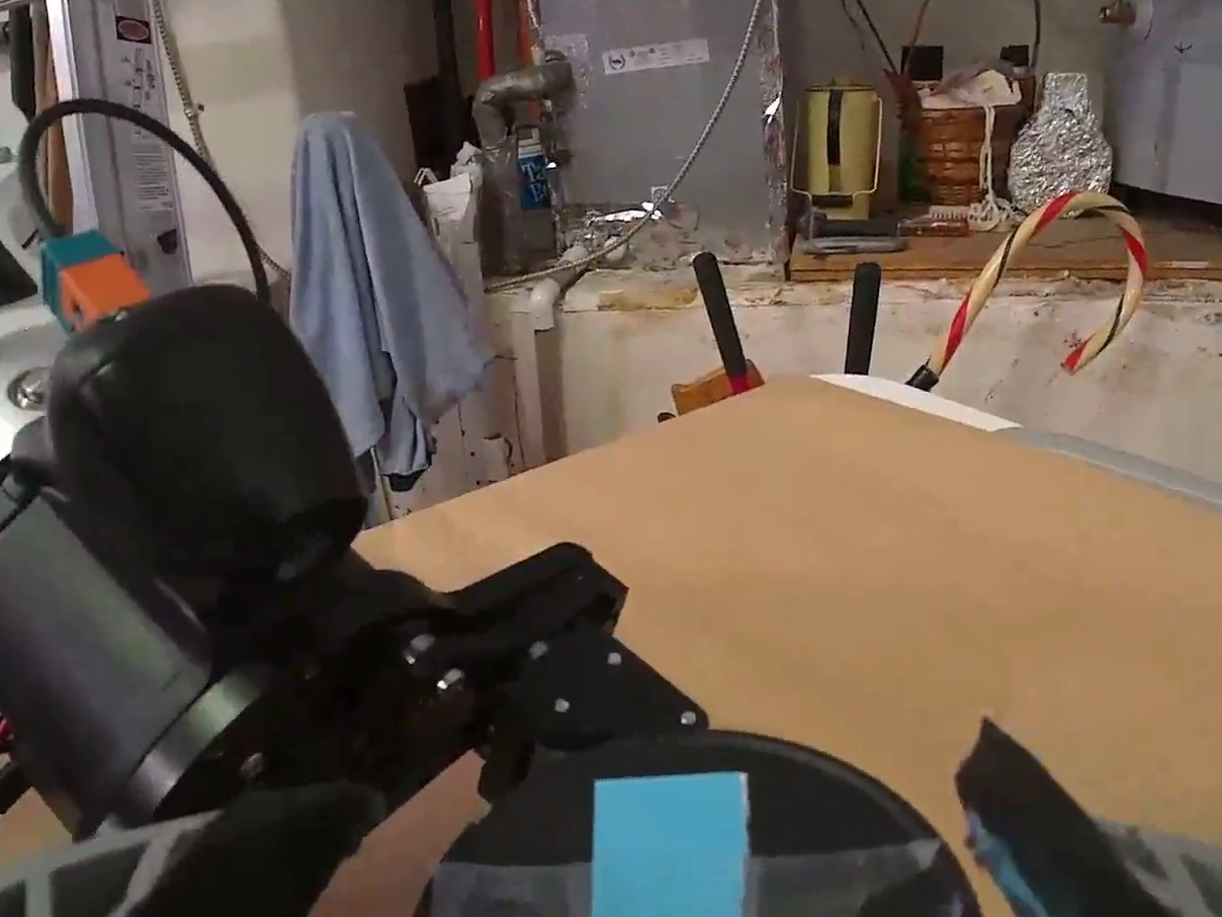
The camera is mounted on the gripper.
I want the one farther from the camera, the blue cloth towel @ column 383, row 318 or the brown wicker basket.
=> The brown wicker basket.
